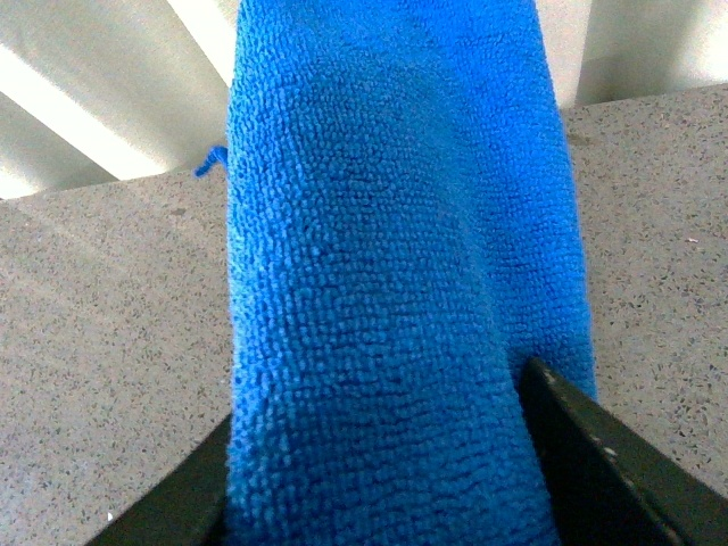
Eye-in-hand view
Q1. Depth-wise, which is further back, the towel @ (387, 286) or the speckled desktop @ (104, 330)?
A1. The speckled desktop.

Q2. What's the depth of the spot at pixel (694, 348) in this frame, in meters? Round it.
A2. 0.21 m.

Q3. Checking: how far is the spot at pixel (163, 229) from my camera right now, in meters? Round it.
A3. 0.35 m.

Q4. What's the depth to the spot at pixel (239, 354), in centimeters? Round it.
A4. 7 cm.

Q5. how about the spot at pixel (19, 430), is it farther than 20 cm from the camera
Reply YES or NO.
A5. YES.

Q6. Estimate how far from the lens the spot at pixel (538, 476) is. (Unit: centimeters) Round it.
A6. 7 cm.

